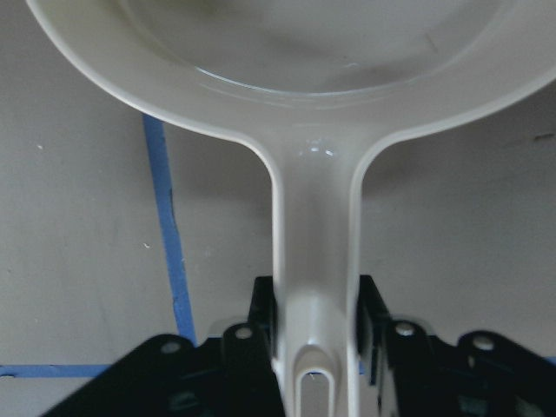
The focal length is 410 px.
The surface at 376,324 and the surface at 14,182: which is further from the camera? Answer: the surface at 14,182
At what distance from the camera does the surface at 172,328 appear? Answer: approximately 25 cm
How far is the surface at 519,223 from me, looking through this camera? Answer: approximately 22 cm
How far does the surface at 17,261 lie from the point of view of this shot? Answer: approximately 24 cm
